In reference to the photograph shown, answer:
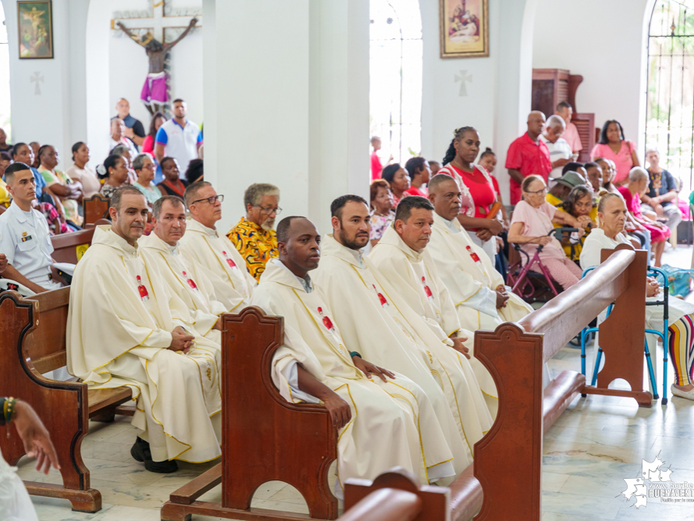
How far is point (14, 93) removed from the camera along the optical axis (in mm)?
11202

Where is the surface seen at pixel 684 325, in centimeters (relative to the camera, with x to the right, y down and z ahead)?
(208, 40, 542)

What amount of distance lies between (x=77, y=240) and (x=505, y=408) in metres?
4.03

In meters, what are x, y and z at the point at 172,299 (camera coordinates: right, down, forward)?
(-0.94, 0.21, 4.69)

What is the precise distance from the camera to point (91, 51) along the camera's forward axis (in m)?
11.0

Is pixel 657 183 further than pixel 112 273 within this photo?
Yes

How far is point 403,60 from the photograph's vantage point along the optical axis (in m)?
14.5

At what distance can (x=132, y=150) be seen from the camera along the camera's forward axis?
35.8ft

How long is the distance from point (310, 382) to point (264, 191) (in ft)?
7.13

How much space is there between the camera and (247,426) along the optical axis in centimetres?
346

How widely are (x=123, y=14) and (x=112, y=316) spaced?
12880 millimetres

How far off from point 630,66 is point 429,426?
10653 mm

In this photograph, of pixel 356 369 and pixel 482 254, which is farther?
pixel 482 254

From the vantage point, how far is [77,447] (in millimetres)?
3725

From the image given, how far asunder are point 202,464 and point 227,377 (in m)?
1.00

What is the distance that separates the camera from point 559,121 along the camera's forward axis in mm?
9839

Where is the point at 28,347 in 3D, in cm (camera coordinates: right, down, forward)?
(-142, 39, 386)

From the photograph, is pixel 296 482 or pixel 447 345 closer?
pixel 296 482

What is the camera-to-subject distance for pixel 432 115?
9.57m

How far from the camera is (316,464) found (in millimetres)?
3344

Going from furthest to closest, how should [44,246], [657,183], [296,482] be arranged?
[657,183] → [44,246] → [296,482]

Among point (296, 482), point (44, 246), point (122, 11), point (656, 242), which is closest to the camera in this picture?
point (296, 482)

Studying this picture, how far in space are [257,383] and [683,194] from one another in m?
11.5
